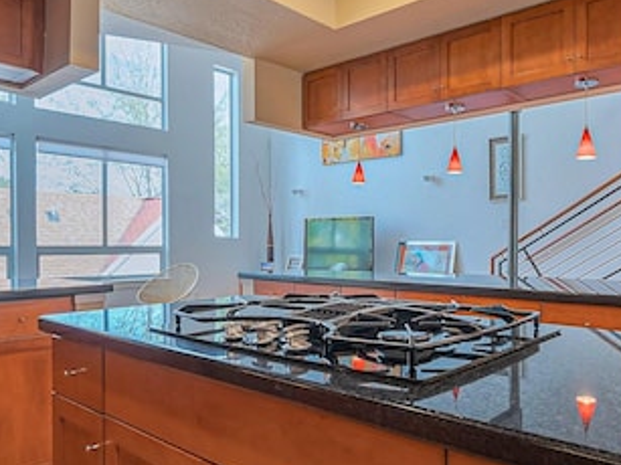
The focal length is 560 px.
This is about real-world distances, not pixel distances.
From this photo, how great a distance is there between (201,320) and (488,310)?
2.32 feet

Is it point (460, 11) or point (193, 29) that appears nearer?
point (460, 11)

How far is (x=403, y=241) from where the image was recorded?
725 cm

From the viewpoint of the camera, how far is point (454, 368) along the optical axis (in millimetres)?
873

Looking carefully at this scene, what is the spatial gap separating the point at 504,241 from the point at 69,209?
4604mm

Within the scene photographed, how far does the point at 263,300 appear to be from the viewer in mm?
1725

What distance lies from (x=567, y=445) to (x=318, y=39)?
317 cm

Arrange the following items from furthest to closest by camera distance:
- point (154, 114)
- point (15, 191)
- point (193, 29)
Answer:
point (154, 114) > point (15, 191) > point (193, 29)

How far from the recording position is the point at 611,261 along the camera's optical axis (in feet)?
18.2

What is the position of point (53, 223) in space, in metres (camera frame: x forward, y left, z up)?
(5.79, 2.40, 0.08)

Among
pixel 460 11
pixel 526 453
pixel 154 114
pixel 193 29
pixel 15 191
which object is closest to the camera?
pixel 526 453

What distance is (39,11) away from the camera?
2941mm

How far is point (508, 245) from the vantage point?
6.09 m

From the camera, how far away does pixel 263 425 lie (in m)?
0.96

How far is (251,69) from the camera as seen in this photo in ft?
12.9

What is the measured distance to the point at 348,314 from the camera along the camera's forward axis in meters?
1.31

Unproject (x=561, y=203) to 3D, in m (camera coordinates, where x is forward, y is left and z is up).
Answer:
(5.95, -2.81, 0.33)

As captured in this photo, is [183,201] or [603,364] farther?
[183,201]

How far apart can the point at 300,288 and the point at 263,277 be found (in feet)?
1.29

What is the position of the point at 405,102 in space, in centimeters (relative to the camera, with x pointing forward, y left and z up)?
(343, -60, 80)

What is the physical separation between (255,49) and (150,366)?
2852 mm

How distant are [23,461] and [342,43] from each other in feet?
8.95

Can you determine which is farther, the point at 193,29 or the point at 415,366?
the point at 193,29
